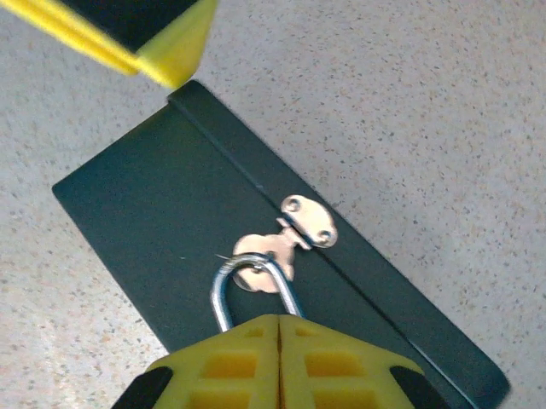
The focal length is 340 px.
1. I need to know which of point column 278, row 122 and point column 160, row 310 is farther from the camera.
Options: point column 160, row 310 | point column 278, row 122
point column 278, row 122
2. Between point column 280, row 61 and point column 336, row 241, how far is it?
Options: 0.246m | 0.121m
0.246m
3. Now determine: point column 280, row 61 or point column 336, row 241, which is farther from the camera?
Options: point column 336, row 241 | point column 280, row 61
point column 280, row 61
4. Range to point column 282, row 35?
Options: 0.111m | 0.325m | 0.190m
0.325m
5. Checking: how far is point column 299, row 83 from my camera right now?
Options: 0.162m | 0.305m | 0.046m | 0.086m
0.305m
6. what is distance of point column 465, row 66 to the camera
Options: 0.315m | 0.172m | 0.094m | 0.051m
0.315m
